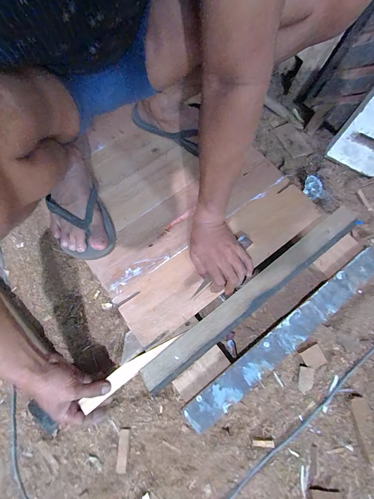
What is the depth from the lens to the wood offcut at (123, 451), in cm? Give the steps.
Edge pixels: (125, 428), (120, 474)
Real size across the view ≈ 8.2 cm
Apparent size = √((125 − 120)² + (474 − 428)²) = 46 px
Focal length ≈ 260 px
Depth = focal length × real size / apparent size = 260 × 8.2 / 46 = 46.3 cm
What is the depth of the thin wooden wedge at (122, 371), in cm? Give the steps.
Edge pixels: (83, 413), (176, 336)
Real size across the view ≈ 21.6 cm
Apparent size = √((176 − 83)² + (413 − 336)²) = 121 px
Depth = focal length × real size / apparent size = 260 × 21.6 / 121 = 46.4 cm
